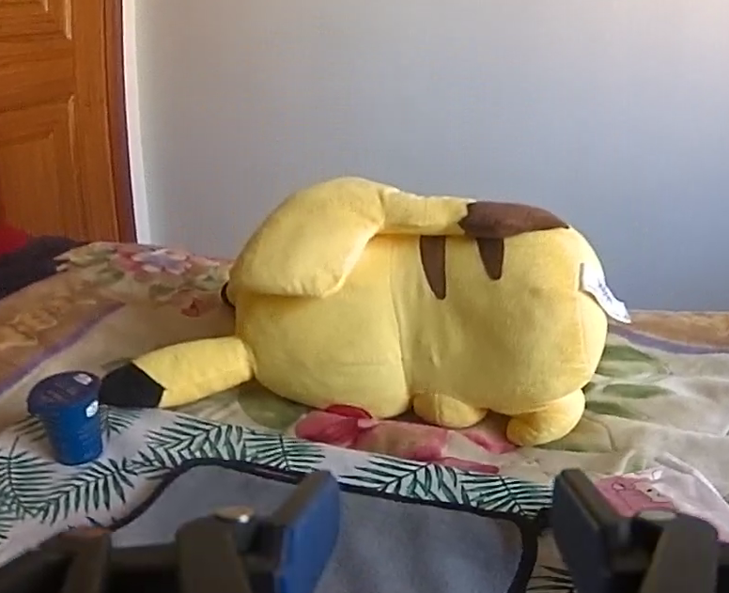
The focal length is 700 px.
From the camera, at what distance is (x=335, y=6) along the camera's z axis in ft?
5.275

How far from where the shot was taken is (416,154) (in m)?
1.663

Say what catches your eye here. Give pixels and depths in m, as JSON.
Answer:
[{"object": "blue cup", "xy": [71, 420], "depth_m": 0.550}]

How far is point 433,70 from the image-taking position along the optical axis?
1.574 metres

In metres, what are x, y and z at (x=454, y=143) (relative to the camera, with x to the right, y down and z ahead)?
(0.208, -0.364, 1.616)

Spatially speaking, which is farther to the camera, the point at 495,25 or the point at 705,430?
the point at 495,25

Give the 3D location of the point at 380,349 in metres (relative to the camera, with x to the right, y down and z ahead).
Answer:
(0.014, 0.049, 0.653)

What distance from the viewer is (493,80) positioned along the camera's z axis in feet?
5.013

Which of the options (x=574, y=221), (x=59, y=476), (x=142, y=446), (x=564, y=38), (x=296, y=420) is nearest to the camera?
(x=59, y=476)

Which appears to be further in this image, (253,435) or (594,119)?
(594,119)

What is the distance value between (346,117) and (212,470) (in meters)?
1.294

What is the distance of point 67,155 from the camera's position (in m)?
1.727

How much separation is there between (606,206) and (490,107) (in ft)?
1.152

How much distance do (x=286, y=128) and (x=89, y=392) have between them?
1.315 metres

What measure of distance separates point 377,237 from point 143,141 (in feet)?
4.959

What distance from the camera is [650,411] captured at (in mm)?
658

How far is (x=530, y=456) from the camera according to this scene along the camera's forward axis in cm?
61.7

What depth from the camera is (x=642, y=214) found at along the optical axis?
149.2 centimetres
